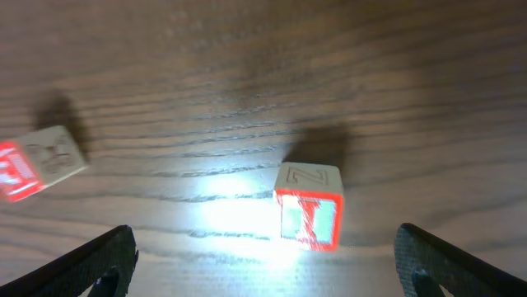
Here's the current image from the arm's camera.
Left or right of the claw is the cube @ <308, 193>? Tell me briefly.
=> To line up with the cube @ <308, 193>, the gripper must shift right.
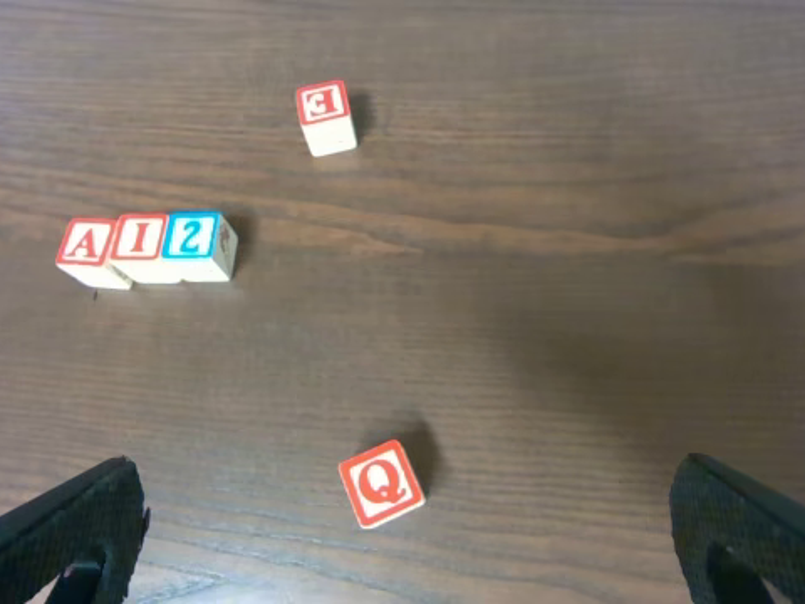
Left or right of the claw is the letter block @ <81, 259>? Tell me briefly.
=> To line up with the letter block @ <81, 259>, the gripper must shift left.
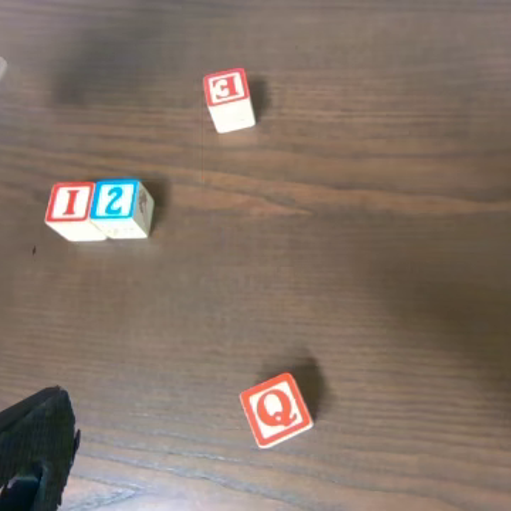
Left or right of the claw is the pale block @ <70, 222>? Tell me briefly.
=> To line up with the pale block @ <70, 222>, the gripper must shift left.
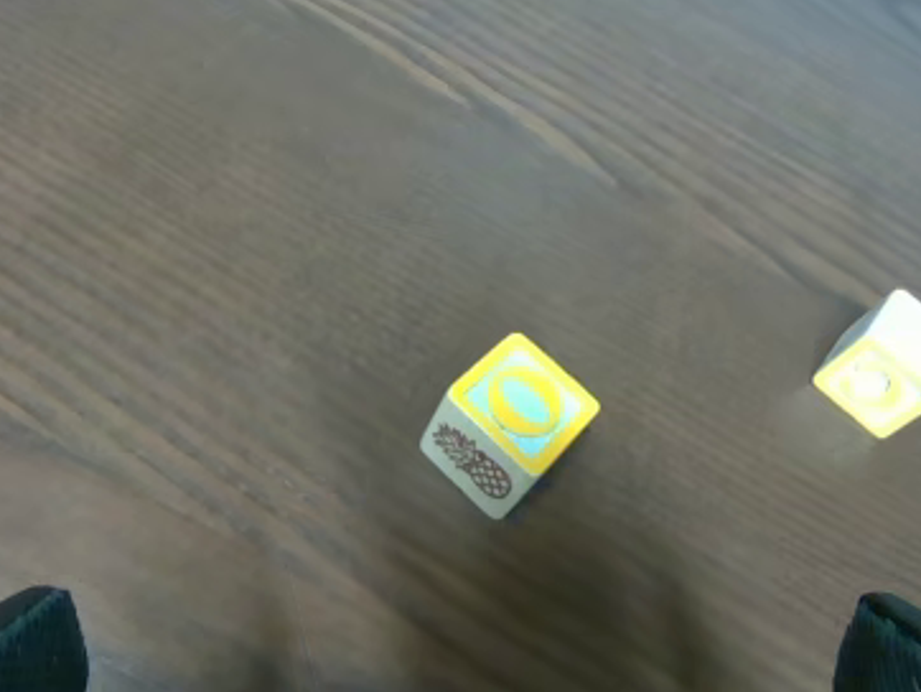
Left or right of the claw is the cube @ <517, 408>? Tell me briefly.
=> To line up with the cube @ <517, 408>, the gripper must shift right.
